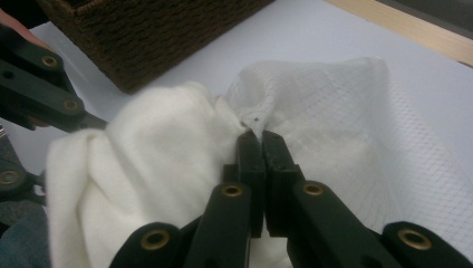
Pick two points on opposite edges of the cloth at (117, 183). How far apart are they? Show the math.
Real size ≈ 9.6 cm
Opposite edges: (48, 222), (237, 118)
Size in the image = √((237 - 48)² + (222 - 118)²) = 216 px
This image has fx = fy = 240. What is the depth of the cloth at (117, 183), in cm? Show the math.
Distance from the camera = focal length · real size / size in the image = 240 · 9.6 / 216 = 10.7 cm
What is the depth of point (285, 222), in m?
0.078
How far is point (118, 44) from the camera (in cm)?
26.3
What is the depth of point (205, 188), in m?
0.105
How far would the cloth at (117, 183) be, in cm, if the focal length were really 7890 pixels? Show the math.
Distance from the camera = focal length · real size / size in the image = 7890 · 9.6 / 216 = 350.7 cm
